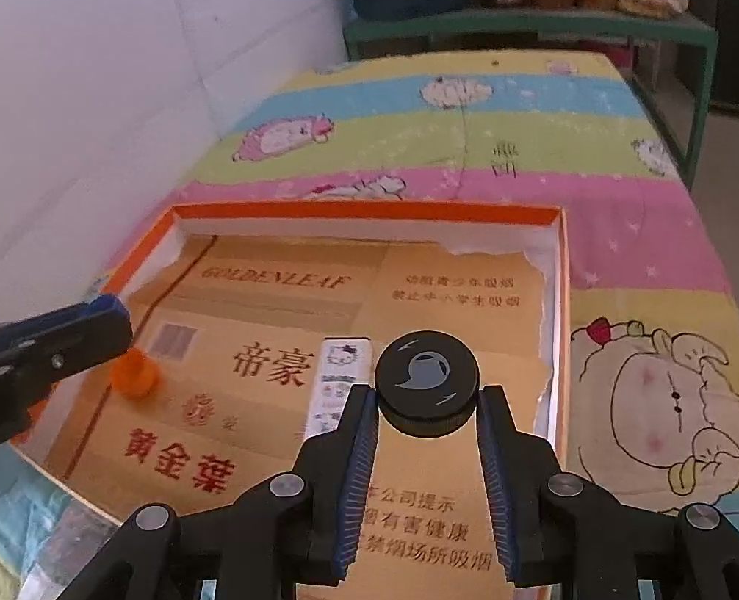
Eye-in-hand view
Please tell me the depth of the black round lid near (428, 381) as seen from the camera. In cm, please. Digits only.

12.2

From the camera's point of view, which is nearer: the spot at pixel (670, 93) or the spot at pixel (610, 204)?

spot at pixel (610, 204)

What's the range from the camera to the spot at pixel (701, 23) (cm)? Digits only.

63.7

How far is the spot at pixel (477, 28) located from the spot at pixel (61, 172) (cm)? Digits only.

79.9

